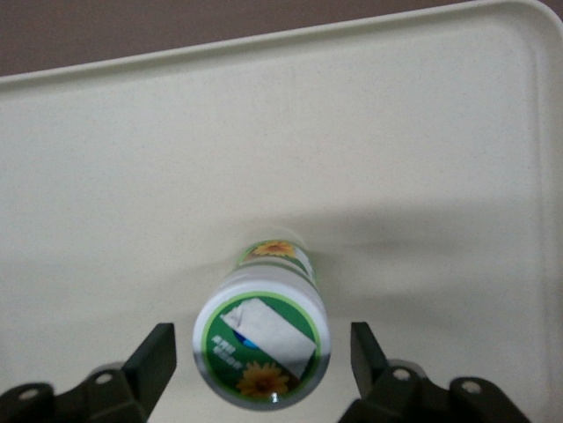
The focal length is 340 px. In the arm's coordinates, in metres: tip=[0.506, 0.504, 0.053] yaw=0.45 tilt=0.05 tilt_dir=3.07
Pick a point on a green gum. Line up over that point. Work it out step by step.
Green gum: pixel (261, 349)
Going straight down, the gripper lands at: (264, 328)
Gap right in the image ~ 0.001 m
Gap up in the image ~ 0.003 m
Image right, in the arm's axes = (cos(yaw), sin(yaw)) = (cos(0.45), sin(0.45)) = (0.900, 0.435)
Image up, in the arm's axes = (-sin(yaw), cos(yaw)) = (-0.435, 0.900)
Move = gap right * image right + gap up * image up = 0.001 * (0.900, 0.435) + 0.003 * (-0.435, 0.900) = (0.000, 0.003) m
Target = tip + move = (0.506, 0.504) + (0.000, 0.003) = (0.506, 0.507) m
Distance to move = sqrt(0.000**2 + 0.003**2) = 0.003 m
Lined up already (within 0.02 m)? 0.003 < 0.02, so yes
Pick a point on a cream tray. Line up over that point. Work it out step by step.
Cream tray: pixel (265, 132)
Going straight down, the gripper lands at: (264, 328)
Gap right in the image ~ -0.004 m
Gap up in the image ~ 0.095 m
Image right, in the arm's axes = (cos(yaw), sin(yaw)) = (cos(0.45), sin(0.45)) = (0.900, 0.435)
Image up, in the arm's axes = (-sin(yaw), cos(yaw)) = (-0.435, 0.900)
Move = gap right * image right + gap up * image up = -0.004 * (0.900, 0.435) + 0.095 * (-0.435, 0.900) = (-0.045, 0.084) m
Target = tip + move = (0.506, 0.504) + (-0.045, 0.084) = (0.461, 0.588) m
Distance to move = sqrt((-0.045)**2 + 0.084**2) = 0.095 m
Lined up already (within 0.02 m)? 0.095 >= 0.02, so no
